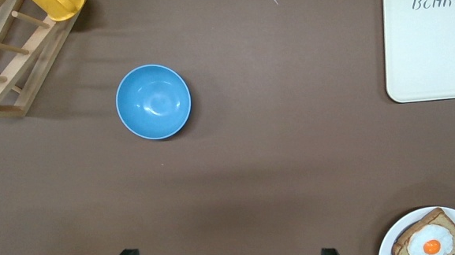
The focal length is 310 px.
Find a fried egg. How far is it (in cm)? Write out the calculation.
Location: (430, 245)
Edges: (408, 243), (453, 243)
Size in the image = 453 - 408 = 45 px
True size ≈ 8.9 cm
Depth = focal length * true size / size in the image = 310 * 8.9 / 45 = 61.3 cm
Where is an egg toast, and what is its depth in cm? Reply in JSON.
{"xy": [436, 216], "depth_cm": 59.6}
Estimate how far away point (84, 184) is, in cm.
61.7
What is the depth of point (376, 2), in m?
0.59
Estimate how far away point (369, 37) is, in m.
0.60
